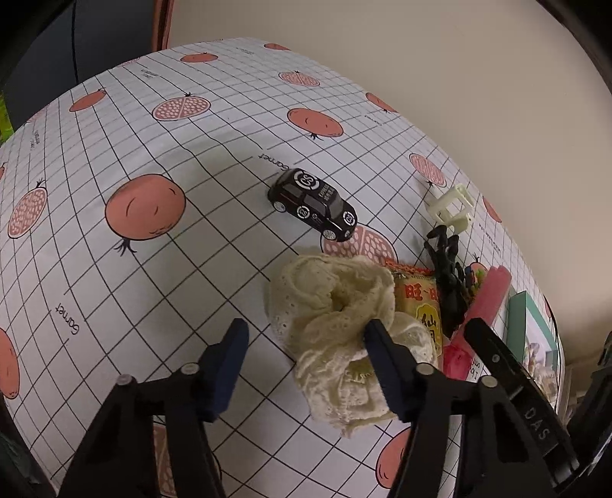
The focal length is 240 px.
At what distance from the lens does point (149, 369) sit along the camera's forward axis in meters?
0.107

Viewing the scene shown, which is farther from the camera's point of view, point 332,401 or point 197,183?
point 197,183

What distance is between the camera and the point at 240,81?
0.255 meters

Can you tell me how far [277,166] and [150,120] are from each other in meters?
0.160

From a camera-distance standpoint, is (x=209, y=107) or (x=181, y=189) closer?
(x=181, y=189)

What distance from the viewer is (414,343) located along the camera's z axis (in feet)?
0.372

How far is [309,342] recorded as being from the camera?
11.1 cm

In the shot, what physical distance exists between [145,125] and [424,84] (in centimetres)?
48.3

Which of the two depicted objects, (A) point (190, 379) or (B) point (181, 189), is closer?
(A) point (190, 379)

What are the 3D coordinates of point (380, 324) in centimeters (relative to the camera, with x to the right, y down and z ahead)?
(3.5, 2.8, 10.2)

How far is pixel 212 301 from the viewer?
0.137 m

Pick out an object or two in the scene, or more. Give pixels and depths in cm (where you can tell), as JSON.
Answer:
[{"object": "black toy car", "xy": [313, 205], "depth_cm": 16.3}, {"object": "snack packet", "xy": [419, 302], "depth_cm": 15.4}, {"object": "cream lace cloth", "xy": [336, 325]}, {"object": "desk", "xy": [153, 134], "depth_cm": 17.4}]

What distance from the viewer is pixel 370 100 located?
340mm

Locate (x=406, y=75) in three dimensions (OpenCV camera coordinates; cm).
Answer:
(20.8, -38.3, 33.0)

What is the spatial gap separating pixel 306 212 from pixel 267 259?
44 millimetres

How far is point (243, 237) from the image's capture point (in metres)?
0.161

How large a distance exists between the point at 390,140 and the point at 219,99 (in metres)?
0.241

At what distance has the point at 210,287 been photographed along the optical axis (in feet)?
0.460
